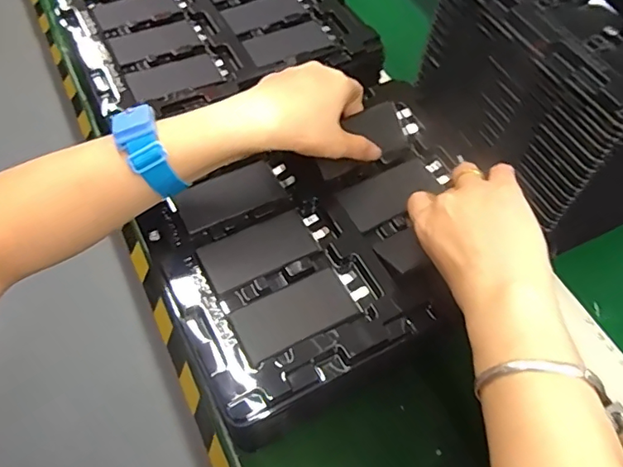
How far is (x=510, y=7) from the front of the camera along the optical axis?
0.424 meters

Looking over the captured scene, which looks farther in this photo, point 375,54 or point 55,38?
point 55,38

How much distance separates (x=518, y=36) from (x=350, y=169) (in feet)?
0.549

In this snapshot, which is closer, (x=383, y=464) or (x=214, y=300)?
(x=214, y=300)

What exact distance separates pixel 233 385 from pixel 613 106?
12.49 inches

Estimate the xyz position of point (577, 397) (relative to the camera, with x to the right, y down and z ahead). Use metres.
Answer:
(0.117, 0.072, 0.229)

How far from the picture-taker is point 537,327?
0.832 ft

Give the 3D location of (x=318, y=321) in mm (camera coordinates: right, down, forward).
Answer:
(5, 62, 371)

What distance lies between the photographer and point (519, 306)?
0.871ft

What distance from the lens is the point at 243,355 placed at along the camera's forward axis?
0.351m

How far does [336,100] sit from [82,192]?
0.601 feet

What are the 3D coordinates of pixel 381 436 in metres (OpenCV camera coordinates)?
(0.057, 0.163, 0.421)

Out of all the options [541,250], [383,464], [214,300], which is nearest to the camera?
[541,250]

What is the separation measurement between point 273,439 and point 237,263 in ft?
0.457

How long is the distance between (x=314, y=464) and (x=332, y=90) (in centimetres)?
28.4

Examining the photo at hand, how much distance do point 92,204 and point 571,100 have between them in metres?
0.346

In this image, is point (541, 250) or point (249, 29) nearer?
point (541, 250)

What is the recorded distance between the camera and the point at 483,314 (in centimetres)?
28.0

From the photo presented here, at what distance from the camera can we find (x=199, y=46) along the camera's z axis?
0.539 m

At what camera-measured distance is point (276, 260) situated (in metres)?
0.399

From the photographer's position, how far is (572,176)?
0.416 metres

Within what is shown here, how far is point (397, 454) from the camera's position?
0.415 m

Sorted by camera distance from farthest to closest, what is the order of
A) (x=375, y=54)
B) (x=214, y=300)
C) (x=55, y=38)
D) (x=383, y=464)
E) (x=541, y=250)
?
(x=55, y=38) > (x=375, y=54) > (x=383, y=464) > (x=214, y=300) > (x=541, y=250)
